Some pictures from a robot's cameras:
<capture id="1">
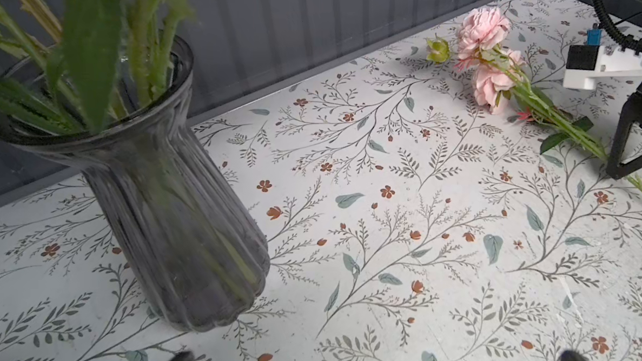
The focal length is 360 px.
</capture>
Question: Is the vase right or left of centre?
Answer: Left

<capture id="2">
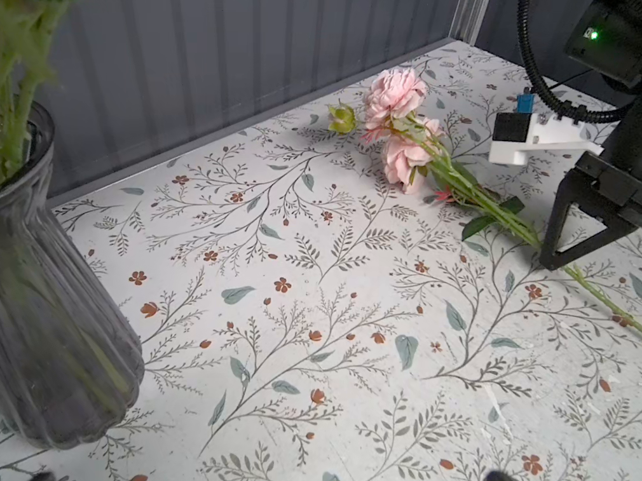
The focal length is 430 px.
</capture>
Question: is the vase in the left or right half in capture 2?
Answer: Left

